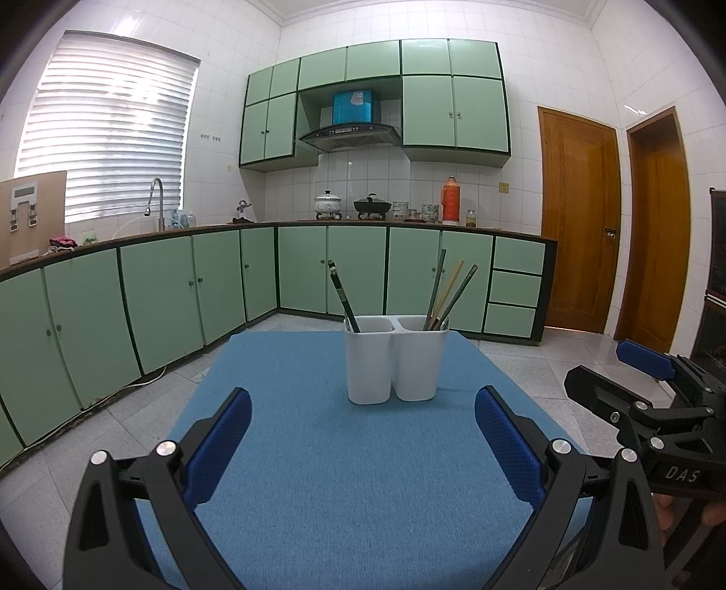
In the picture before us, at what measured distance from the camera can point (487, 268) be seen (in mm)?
1713

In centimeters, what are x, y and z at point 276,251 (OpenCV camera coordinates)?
(-70.7, -47.9, 218.8)

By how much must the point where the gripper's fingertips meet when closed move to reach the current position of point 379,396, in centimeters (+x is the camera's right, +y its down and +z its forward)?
(2.6, 9.7, 27.6)

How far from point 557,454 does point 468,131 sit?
81.68 inches

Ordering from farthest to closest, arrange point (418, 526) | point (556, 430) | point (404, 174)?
point (404, 174) → point (556, 430) → point (418, 526)

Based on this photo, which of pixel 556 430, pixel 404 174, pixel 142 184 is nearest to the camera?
pixel 556 430

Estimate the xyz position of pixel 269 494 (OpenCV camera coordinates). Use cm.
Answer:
(-9.9, 19.7, 23.8)

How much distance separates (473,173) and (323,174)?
4.502 feet

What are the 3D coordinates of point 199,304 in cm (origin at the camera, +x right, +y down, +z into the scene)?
(-97.5, -2.7, 146.6)

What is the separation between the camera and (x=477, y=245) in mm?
1692

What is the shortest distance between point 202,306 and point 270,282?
2.501 feet

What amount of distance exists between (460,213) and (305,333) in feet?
6.36

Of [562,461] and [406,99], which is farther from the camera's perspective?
[406,99]

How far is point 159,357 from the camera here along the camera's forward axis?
1212mm

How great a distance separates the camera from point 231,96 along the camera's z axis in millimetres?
1800

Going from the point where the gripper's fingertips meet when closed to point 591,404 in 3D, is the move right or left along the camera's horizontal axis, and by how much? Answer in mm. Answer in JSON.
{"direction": "right", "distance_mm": 116}

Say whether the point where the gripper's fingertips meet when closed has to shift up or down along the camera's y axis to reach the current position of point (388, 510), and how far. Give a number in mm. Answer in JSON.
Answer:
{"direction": "down", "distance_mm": 169}

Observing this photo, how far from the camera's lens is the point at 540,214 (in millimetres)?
1912

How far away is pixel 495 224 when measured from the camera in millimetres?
2074

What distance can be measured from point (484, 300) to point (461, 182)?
3.409ft

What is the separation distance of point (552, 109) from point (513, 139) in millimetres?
574

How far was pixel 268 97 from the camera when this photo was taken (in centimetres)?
187.9

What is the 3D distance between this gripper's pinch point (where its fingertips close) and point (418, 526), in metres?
0.20

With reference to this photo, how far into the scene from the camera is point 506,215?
2.02 m

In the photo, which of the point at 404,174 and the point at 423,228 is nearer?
the point at 423,228

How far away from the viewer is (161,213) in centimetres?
142.5

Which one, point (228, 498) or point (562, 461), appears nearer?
point (562, 461)
